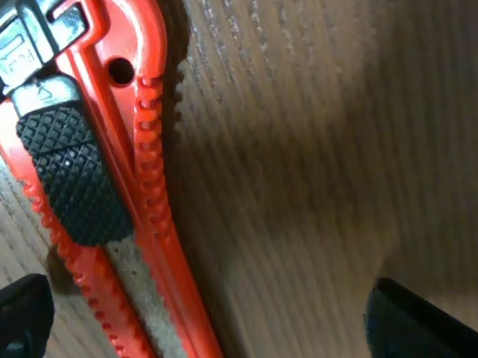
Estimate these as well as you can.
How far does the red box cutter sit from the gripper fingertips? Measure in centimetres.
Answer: Close to 6.5 cm.
